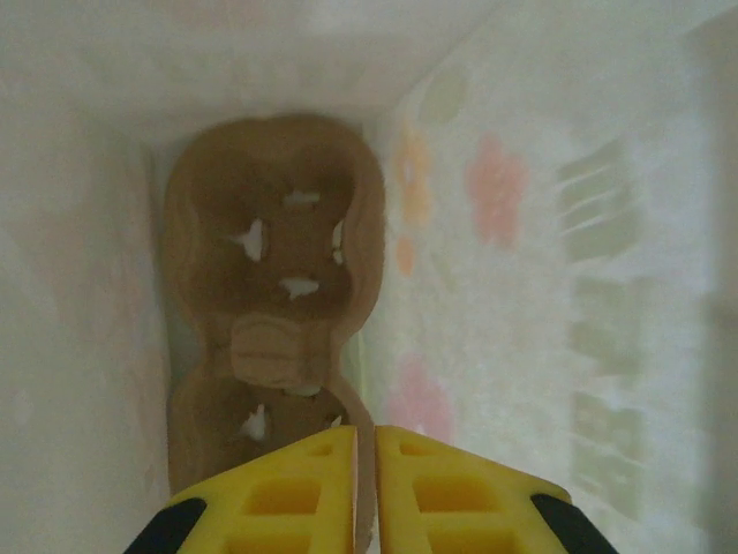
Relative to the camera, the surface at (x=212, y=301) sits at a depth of 23cm.
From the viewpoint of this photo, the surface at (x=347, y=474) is 7cm away.
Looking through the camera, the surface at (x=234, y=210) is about 24cm away.
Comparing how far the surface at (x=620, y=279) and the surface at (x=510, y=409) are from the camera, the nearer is the surface at (x=620, y=279).
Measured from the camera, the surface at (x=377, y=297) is 20cm away.
